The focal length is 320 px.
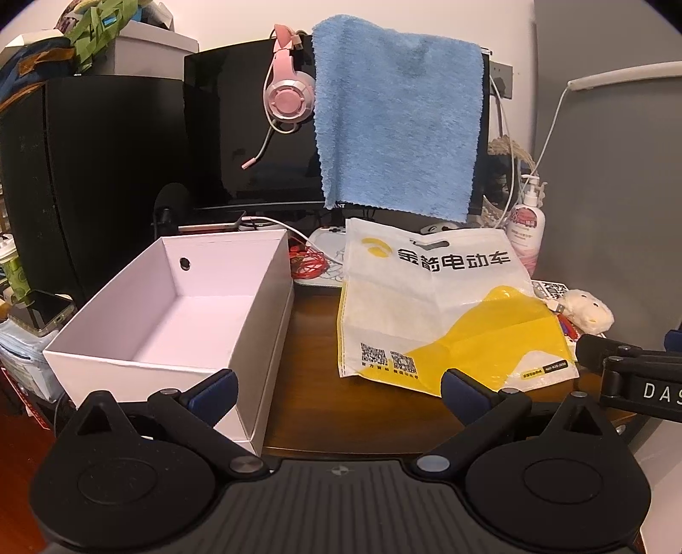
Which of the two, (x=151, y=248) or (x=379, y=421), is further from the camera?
(x=151, y=248)

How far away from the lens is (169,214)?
0.49 meters

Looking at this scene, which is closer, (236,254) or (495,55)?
(236,254)

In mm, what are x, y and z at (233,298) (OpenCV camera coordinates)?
(-171, 2, 488)

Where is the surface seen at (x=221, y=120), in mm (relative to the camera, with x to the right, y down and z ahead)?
(-234, -344, 517)

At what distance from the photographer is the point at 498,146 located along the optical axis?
55.9cm

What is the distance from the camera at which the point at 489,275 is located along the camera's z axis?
0.45m

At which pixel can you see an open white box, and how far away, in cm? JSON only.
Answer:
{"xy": [179, 306], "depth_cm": 46.9}

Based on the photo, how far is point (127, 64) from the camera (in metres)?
0.34

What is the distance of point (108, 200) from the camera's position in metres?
0.39

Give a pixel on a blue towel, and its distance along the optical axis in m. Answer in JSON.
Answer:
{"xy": [396, 132], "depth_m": 0.516}

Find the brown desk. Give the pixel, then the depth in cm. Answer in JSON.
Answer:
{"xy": [311, 353], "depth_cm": 38.8}

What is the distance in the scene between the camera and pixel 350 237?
48.0 centimetres

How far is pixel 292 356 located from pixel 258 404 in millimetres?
119

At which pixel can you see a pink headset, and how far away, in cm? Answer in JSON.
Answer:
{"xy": [287, 96], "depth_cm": 44.9}

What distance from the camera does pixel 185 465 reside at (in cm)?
5.4

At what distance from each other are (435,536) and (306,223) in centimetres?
66.2

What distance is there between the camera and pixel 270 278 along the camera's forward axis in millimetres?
349

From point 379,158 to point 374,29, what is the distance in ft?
0.84

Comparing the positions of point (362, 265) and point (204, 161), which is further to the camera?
point (204, 161)

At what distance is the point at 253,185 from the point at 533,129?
2.213ft
